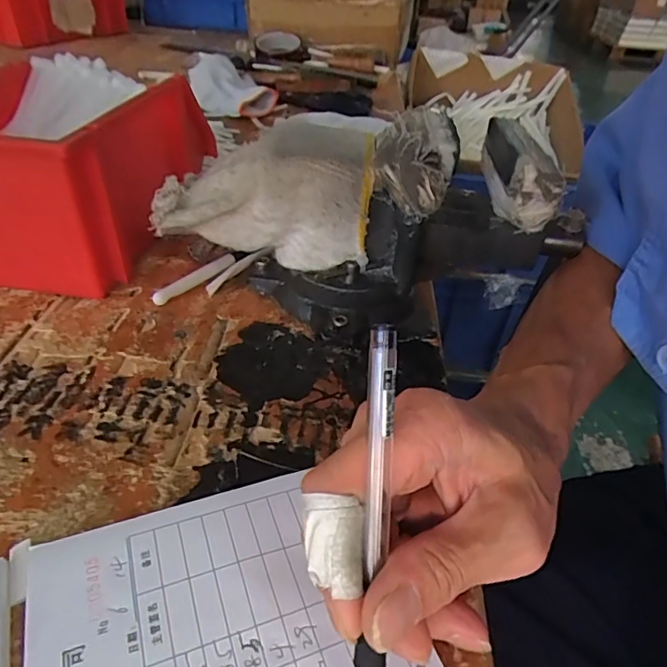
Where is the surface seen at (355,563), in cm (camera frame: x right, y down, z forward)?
(0.7, 7.3, 16.2)

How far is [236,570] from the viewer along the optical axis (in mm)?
211

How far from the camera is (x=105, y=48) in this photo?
1.397 m

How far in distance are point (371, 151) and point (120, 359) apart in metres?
0.204

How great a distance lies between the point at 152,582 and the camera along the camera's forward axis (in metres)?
0.204

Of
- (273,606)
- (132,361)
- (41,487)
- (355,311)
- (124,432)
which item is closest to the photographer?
(273,606)

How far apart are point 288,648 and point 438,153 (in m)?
0.251

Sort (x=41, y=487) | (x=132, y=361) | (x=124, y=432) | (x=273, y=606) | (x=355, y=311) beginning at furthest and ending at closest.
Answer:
(x=355, y=311) > (x=132, y=361) > (x=124, y=432) > (x=41, y=487) > (x=273, y=606)

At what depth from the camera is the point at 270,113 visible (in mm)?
768

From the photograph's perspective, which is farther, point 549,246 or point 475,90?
point 475,90

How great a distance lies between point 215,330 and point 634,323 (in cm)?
26.3

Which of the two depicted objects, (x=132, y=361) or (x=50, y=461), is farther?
(x=132, y=361)

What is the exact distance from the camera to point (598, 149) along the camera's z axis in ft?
1.184

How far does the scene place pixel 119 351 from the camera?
325mm

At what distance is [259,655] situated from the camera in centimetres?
18.9

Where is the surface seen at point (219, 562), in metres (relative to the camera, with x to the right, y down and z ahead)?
(-0.047, 0.095, 0.213)

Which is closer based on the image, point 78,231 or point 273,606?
point 273,606

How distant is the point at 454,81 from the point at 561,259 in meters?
0.890

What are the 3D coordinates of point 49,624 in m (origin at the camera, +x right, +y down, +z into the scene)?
(-0.105, 0.107, 0.190)

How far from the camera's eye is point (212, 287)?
381 millimetres

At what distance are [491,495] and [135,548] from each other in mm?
146

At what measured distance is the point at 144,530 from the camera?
0.724ft

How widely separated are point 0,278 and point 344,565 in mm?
336
